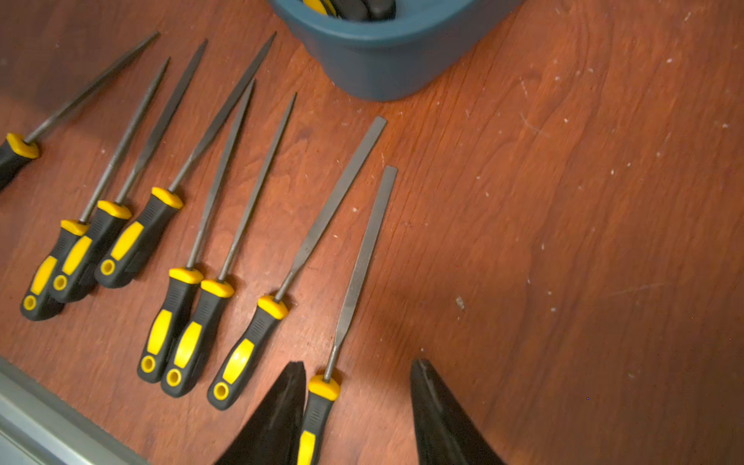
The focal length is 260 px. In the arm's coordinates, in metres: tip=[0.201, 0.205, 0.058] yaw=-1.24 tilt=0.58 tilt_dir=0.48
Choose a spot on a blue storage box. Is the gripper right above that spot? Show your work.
Blue storage box: at (381, 60)
Where the gripper would land: (374, 337)
Error right in the picture ≈ 0.005 m
Error up in the picture ≈ 0.117 m
Picture right, in the arm's axes = (cos(yaw), sin(yaw)) = (cos(-1.24), sin(-1.24)) = (0.325, -0.946)
Picture up, in the arm's axes = (-sin(yaw), cos(yaw)) = (0.946, 0.325)
Move = error right × picture right + error up × picture up = 0.005 × (0.325, -0.946) + 0.117 × (0.946, 0.325) = (0.112, 0.033) m
Target = tip + move = (0.201, 0.205) + (0.112, 0.033) = (0.313, 0.238) m
Length of the move = √(0.112² + 0.033²) = 0.117 m
Lined up (within 0.02 m)? 0.117 ≥ 0.02, so no
